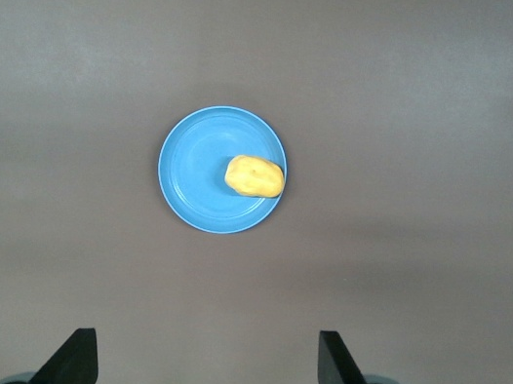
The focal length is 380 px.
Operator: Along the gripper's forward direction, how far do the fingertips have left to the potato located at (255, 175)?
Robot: 400 mm
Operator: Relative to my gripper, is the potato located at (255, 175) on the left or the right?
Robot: right
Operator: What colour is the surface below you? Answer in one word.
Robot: Grey
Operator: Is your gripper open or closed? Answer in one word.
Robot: Open
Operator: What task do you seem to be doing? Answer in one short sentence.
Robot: I seem to be either putting a yellow, potato-like object on a blue plate or picking it up from there.
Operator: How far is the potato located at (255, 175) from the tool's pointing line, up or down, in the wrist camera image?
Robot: up by 53 mm
